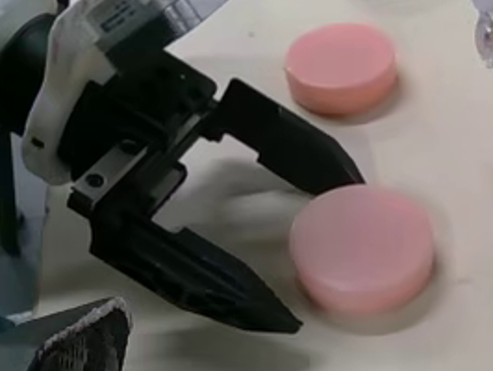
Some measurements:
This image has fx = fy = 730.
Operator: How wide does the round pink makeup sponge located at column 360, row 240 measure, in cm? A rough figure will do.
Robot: 5 cm
